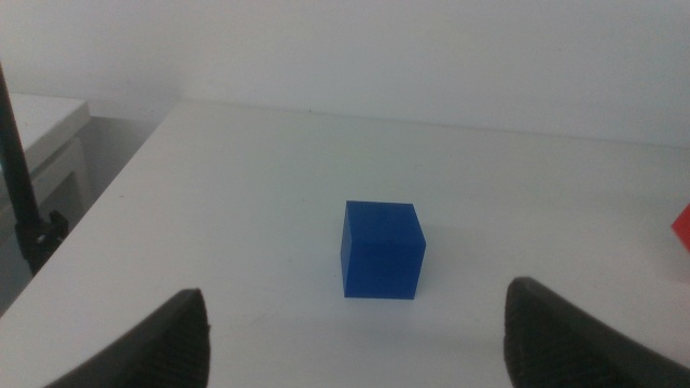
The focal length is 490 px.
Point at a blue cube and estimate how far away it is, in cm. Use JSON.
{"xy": [382, 250], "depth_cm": 31.8}
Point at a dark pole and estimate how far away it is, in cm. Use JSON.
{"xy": [22, 184], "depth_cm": 43.5}
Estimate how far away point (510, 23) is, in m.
0.57
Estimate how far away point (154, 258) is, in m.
0.37
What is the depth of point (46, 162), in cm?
55.8
